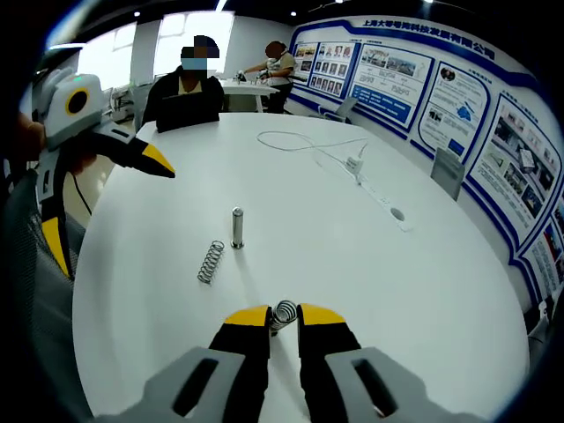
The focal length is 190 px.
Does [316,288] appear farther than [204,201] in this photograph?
No

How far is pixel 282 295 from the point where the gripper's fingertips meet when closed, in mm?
71

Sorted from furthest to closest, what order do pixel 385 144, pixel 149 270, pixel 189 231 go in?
1. pixel 385 144
2. pixel 189 231
3. pixel 149 270

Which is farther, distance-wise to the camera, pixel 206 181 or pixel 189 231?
pixel 206 181

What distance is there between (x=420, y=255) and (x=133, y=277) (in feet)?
1.497

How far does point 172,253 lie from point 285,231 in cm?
15.7

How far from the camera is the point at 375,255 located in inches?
10.27

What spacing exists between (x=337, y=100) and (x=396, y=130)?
4.190ft

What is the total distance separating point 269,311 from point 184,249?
156mm

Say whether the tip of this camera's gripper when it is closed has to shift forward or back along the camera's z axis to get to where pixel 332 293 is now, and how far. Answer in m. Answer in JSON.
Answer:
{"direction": "forward", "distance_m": 0.079}

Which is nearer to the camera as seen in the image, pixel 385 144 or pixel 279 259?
pixel 279 259

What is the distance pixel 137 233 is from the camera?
0.198 m

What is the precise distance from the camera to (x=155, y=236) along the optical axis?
205 millimetres

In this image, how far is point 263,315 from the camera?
0.086 m

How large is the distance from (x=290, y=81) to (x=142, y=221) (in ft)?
8.461

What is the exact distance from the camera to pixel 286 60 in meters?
1.746

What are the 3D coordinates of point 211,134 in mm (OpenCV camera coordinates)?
(-215, -245, 476)

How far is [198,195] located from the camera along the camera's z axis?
280 mm

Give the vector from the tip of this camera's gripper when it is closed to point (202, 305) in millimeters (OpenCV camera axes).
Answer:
(-90, 28, 37)

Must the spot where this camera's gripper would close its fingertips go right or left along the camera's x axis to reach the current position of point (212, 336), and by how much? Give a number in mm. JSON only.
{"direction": "left", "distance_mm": 74}

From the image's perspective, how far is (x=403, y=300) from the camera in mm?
207

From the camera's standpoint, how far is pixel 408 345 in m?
0.157

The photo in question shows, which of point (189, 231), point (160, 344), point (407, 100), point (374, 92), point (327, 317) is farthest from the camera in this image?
point (374, 92)

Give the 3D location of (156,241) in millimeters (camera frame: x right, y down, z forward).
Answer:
(-170, 30, 201)

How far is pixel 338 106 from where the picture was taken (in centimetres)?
258.6

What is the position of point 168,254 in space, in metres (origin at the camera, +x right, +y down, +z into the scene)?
(-0.143, 0.045, 0.193)

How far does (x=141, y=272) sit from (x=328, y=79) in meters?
3.631
